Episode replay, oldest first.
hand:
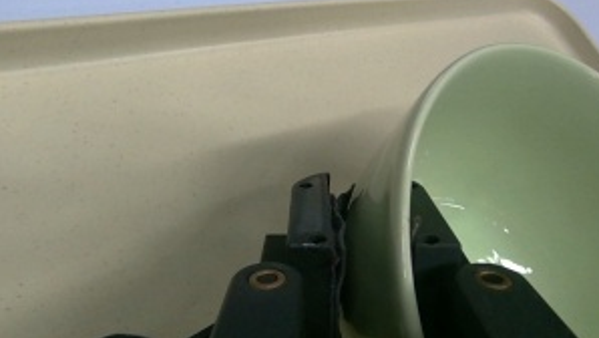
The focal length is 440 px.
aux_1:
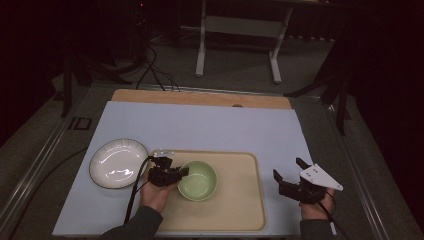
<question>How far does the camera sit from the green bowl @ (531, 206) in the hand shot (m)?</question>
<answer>About 0.169 meters.</answer>
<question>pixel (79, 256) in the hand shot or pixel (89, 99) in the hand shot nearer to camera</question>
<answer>Pixel (79, 256) in the hand shot.</answer>
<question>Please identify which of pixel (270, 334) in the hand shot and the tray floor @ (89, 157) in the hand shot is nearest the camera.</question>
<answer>Pixel (270, 334) in the hand shot.</answer>
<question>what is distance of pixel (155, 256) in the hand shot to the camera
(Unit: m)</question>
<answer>About 0.124 meters.</answer>
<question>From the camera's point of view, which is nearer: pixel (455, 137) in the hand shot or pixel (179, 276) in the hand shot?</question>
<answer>Pixel (179, 276) in the hand shot.</answer>
